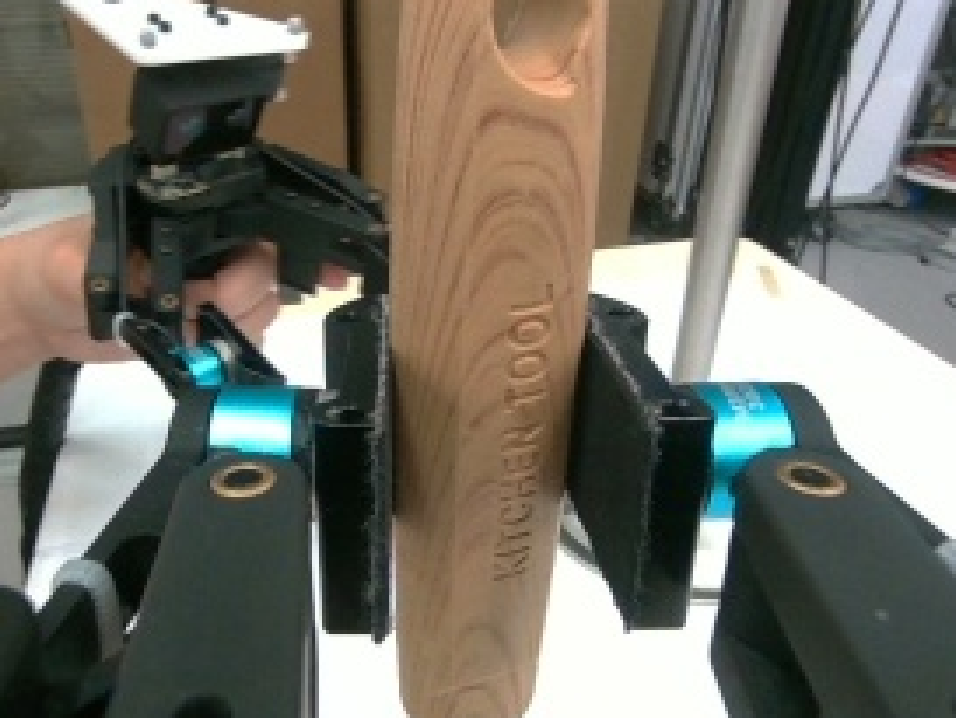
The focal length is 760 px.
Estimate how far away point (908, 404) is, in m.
0.471
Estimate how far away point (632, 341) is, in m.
0.091
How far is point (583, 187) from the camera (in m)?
0.083
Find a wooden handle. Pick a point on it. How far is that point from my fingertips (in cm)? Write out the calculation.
Where the fingertips would meet: at (459, 372), depth ≈ 11.2 cm
Wooden handle: at (495, 348), depth ≈ 8.6 cm
Forward = object depth - fingertip depth = 8.6 - 11.2 = -2.6 cm
Right of the fingertips ≈ 0.2 cm
Down from the fingertips ≈ -0.4 cm
Straight-line distance = √(forward² + right² + down²) = √((-2.6)² + 0.2² + (-0.4)²) = 2.6 cm
